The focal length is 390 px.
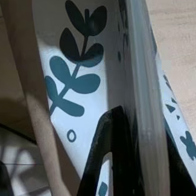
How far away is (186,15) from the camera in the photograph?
10.46 inches

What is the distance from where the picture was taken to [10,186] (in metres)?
0.72

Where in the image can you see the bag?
[70, 37]

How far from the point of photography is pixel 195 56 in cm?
25.5

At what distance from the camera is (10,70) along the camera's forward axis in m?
1.05

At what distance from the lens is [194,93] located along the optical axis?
0.808 ft

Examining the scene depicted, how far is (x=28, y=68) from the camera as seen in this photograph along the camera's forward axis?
26.4 centimetres
